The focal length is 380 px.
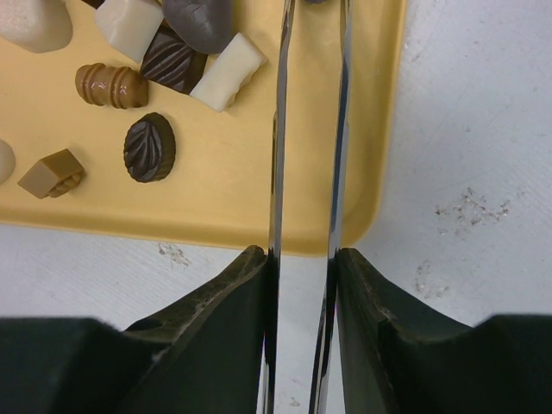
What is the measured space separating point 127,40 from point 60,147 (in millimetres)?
81

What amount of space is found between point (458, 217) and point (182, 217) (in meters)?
0.154

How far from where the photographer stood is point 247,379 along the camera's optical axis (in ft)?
0.290

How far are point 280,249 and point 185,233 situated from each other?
0.181 ft

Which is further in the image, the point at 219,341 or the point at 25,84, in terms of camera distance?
the point at 25,84

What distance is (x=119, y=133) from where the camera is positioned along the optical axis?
209 millimetres

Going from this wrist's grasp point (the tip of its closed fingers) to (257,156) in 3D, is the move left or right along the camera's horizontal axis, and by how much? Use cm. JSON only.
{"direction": "left", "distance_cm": 2.0}

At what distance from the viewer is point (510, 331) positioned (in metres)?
0.031

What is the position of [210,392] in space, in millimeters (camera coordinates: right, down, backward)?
(-10, 30, -61)

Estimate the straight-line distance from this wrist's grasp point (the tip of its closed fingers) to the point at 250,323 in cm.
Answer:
5.9

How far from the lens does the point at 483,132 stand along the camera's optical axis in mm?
179

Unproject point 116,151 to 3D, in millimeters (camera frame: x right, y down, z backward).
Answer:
(-87, -31, -213)

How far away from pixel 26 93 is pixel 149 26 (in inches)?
3.54

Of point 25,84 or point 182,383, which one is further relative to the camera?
point 25,84

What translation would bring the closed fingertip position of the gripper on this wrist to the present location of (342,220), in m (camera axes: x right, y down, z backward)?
(0.026, -0.011, -0.053)

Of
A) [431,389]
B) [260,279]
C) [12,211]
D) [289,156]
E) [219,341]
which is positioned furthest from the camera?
[12,211]

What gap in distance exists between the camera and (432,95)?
0.583 ft

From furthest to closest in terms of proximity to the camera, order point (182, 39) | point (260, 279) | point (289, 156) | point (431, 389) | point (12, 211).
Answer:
point (12, 211) > point (289, 156) > point (182, 39) > point (260, 279) > point (431, 389)

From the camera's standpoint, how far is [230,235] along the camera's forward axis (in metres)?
0.215

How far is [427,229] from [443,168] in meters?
0.035

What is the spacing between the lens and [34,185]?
0.203 metres

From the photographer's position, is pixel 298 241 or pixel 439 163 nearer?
pixel 439 163

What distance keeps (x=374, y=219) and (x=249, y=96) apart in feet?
0.295

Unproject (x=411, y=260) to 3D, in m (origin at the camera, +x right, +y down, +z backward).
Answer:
(0.077, 0.031, -0.206)

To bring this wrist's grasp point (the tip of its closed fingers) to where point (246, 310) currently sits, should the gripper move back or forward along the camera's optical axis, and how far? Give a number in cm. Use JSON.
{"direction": "back", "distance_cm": 6.0}

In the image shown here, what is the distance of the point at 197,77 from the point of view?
0.184m

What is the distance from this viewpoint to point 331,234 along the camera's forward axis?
0.203 metres
